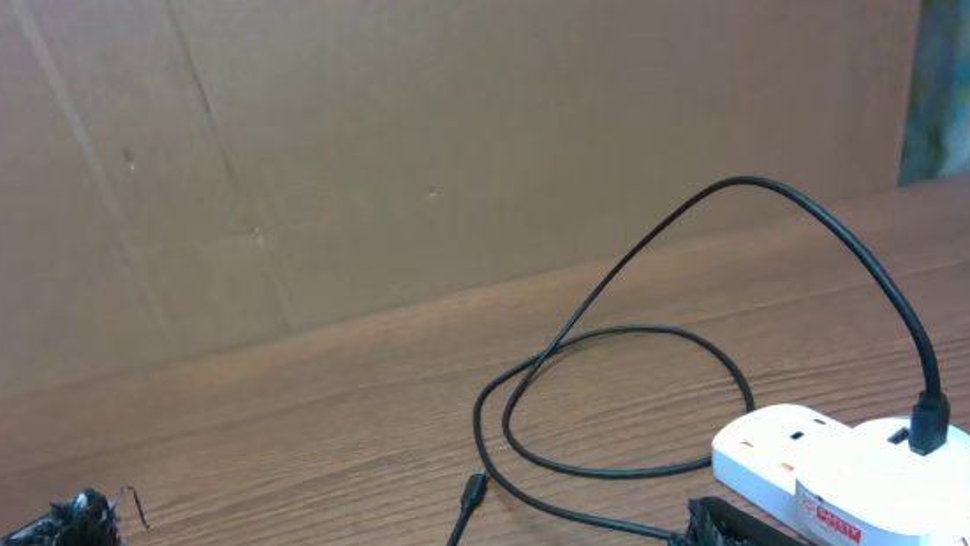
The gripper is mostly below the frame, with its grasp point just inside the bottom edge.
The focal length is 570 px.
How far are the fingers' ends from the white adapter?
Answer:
That's about 22.7 cm.
